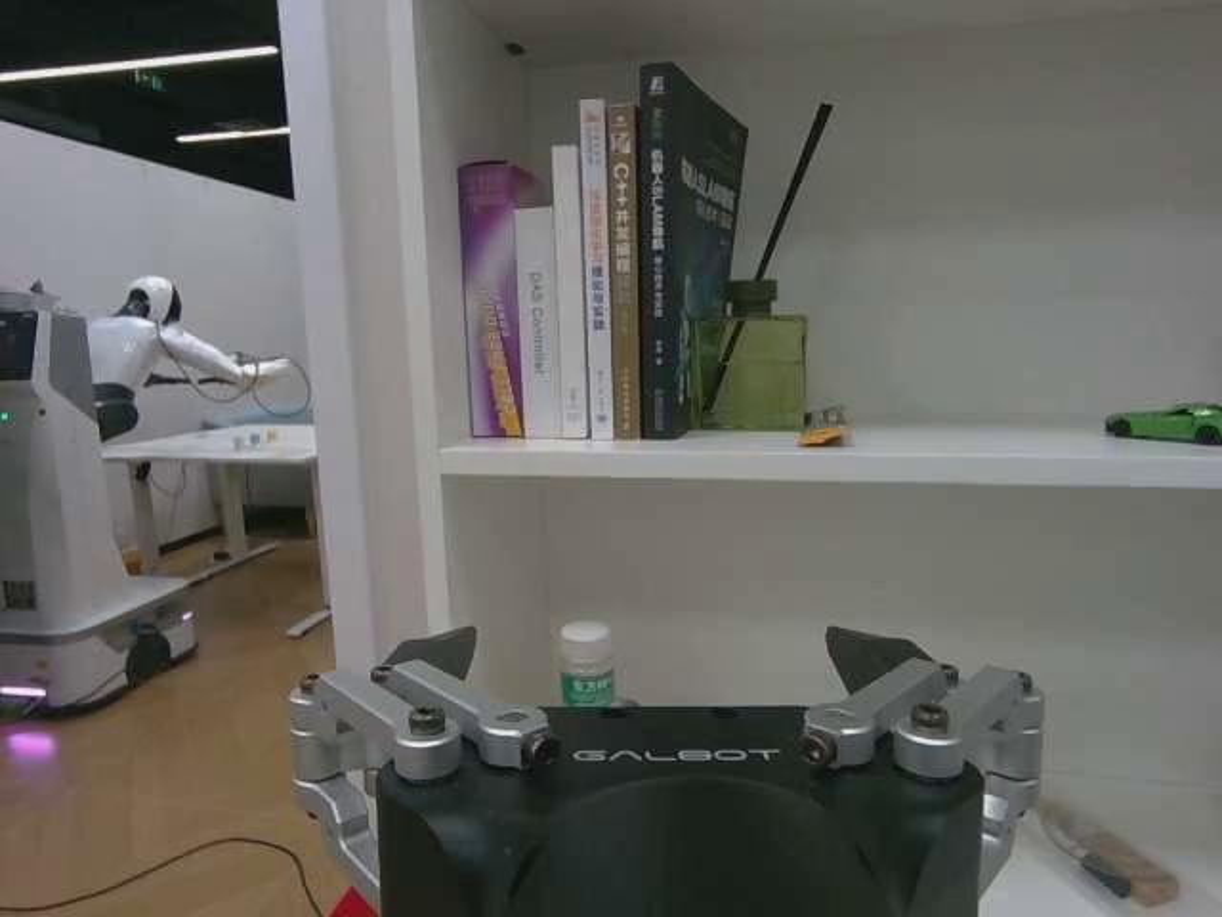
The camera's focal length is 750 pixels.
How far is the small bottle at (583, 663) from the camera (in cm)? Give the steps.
Real size ≈ 3.9 cm
Edge pixels: (559, 665), (611, 662)
Apparent size = sqrt((611 - 559)^2 + (665 - 662)^2) = 52 px
Distance = focal length * real size / apparent size = 750 * 3.9 / 52 = 56.2 cm
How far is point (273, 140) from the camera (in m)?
5.696
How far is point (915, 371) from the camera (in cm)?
67.9
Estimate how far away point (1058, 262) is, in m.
0.639
